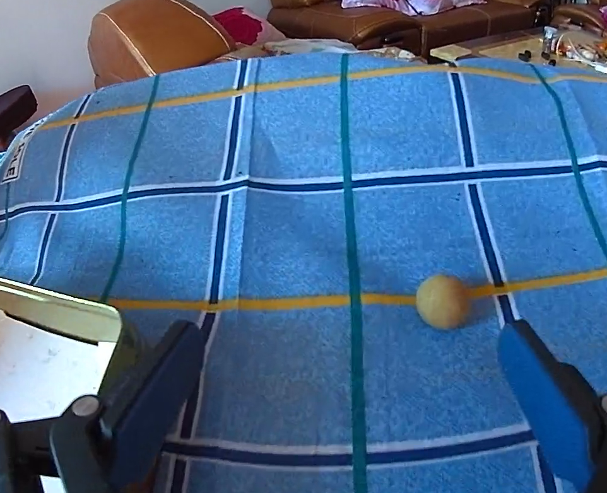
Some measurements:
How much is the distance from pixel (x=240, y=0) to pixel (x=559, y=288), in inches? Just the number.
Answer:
101.1
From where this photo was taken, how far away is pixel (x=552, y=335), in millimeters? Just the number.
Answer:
157
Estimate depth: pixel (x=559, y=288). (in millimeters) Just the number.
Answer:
173
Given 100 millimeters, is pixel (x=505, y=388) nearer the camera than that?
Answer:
nope
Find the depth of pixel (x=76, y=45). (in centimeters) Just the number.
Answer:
173.5
